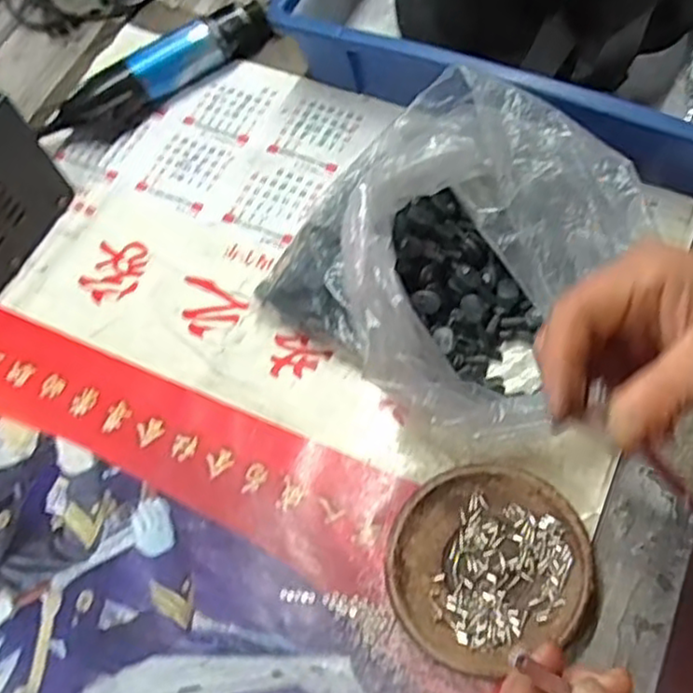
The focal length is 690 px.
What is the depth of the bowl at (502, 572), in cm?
40.4
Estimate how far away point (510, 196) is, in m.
0.399
